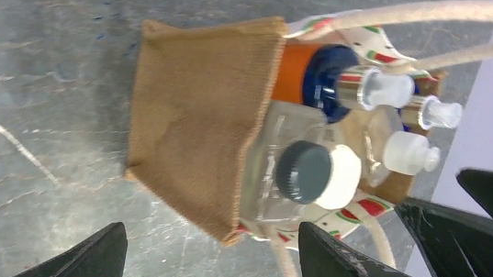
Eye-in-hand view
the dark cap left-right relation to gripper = right
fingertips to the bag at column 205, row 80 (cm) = 13
